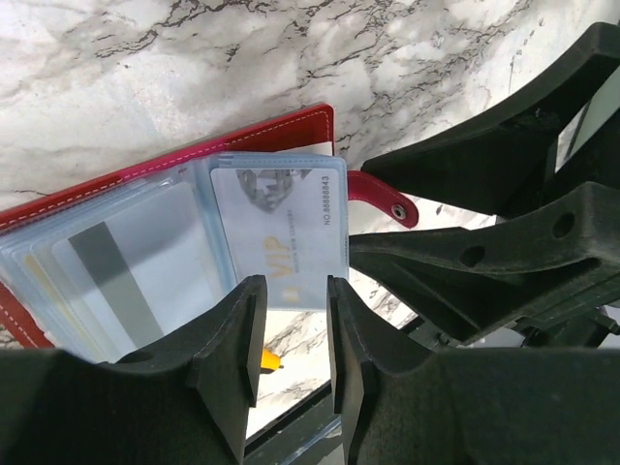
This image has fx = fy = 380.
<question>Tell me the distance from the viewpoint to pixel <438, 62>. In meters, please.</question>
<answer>0.228 meters</answer>
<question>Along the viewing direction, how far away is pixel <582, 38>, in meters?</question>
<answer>0.138 meters</answer>
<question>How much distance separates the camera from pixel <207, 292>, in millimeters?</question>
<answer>186 millimeters</answer>
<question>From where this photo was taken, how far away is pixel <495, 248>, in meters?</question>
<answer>0.126 meters</answer>
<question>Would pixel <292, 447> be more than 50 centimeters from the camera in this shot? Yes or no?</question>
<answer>No</answer>
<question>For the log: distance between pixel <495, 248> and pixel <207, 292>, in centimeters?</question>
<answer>13.0 centimeters</answer>
